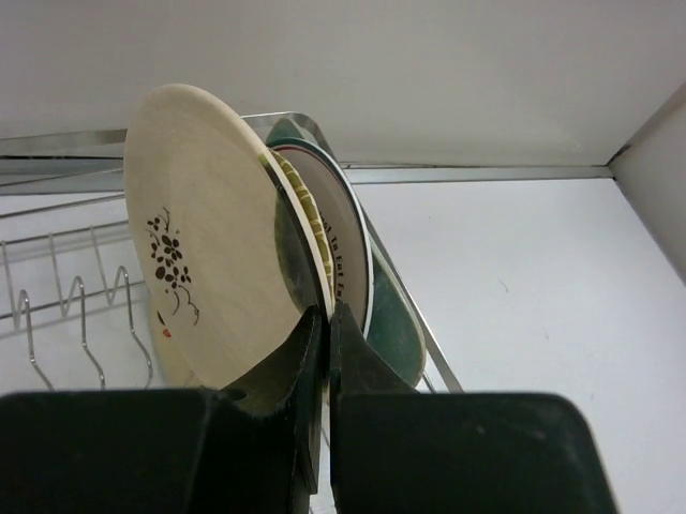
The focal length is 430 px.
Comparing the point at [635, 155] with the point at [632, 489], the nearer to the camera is the point at [632, 489].
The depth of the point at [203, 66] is 36.0 cm.
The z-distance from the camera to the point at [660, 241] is 64.4 cm.
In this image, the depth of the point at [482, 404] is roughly 3.3 cm.
